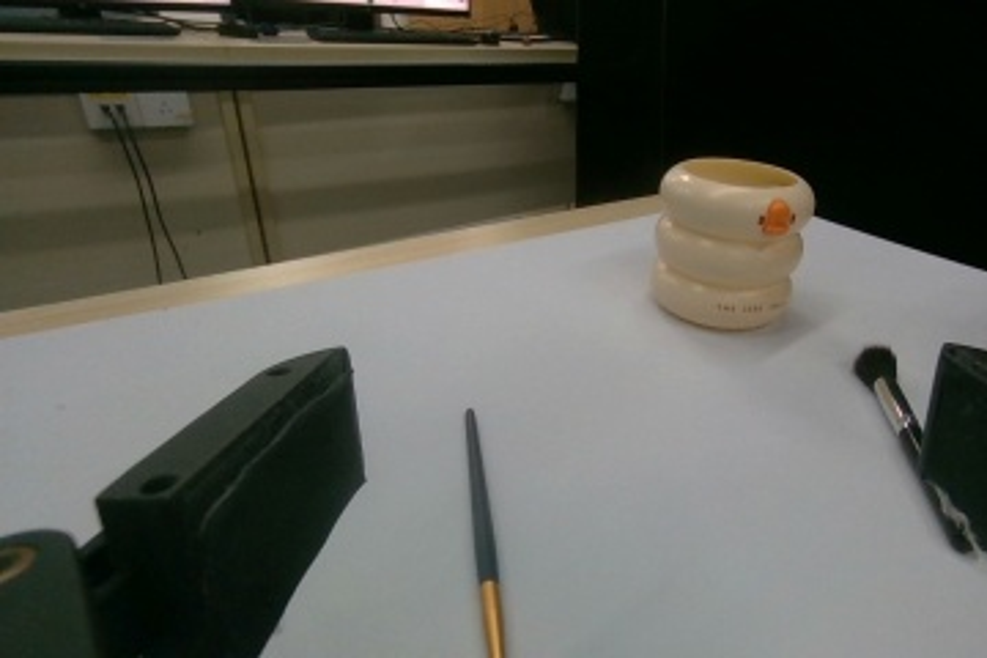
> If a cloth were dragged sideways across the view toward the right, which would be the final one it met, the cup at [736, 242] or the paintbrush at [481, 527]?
the cup
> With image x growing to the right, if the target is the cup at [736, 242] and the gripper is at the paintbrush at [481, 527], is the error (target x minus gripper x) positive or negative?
positive
